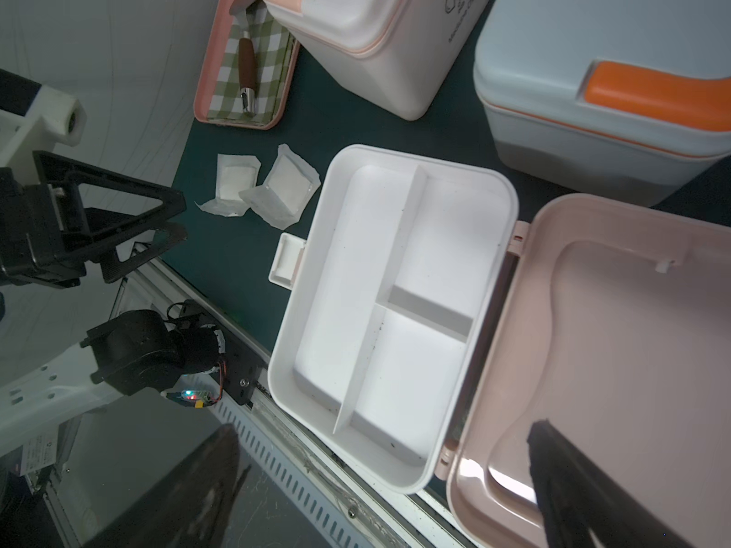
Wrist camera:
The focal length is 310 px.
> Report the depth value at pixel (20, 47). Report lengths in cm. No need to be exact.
Roughly 42 cm
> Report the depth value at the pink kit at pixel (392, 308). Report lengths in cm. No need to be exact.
Roughly 25 cm
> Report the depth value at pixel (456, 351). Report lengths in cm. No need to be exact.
Roughly 23 cm
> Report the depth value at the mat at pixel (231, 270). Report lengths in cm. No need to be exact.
Roughly 51 cm
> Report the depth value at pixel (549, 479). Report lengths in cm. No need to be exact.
Roughly 8 cm
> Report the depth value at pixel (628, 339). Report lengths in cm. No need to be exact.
Roughly 19 cm
